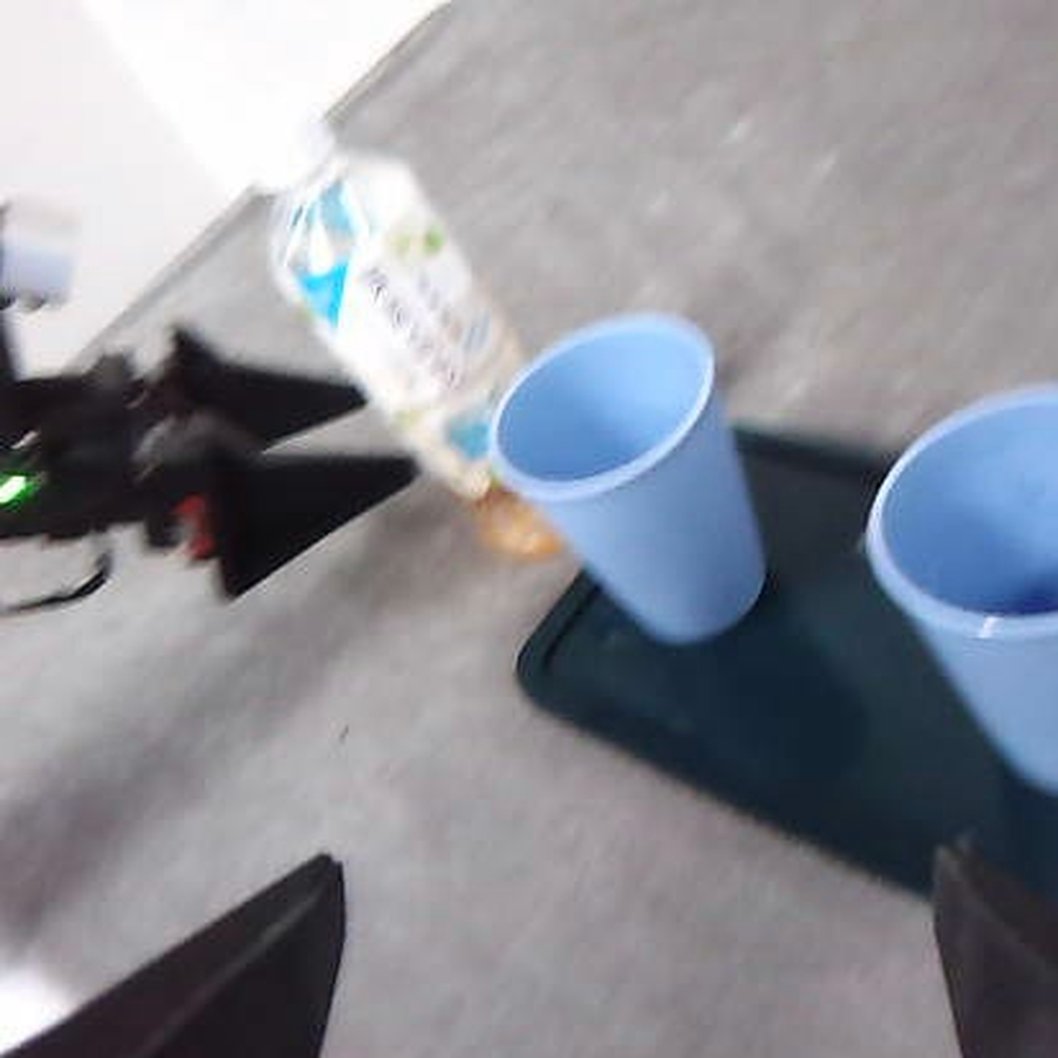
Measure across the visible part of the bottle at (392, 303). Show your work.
Actual span ≈ 19.9 cm
Opposite edges: (290, 143), (551, 551)
Span in pixels = √((551 − 290)² + (551 − 143)²) = 484 px
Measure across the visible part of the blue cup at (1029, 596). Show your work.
Actual span ≈ 11.6 cm
Opposite edges: (1011, 763), (1053, 384)
Span in pixels = √((1053 − 1011)² + (763 − 384)²) = 381 px
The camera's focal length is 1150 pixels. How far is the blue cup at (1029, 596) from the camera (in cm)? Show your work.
Depth = focal length × actual span / span in pixels = 1150 × 11.6 / 381 = 35.0 cm
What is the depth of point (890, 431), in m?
0.490
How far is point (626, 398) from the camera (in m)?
0.430
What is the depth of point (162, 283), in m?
0.875
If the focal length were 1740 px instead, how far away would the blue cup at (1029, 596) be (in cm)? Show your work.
Depth = focal length × actual span / span in pixels = 1740 × 11.6 / 381 = 53.0 cm
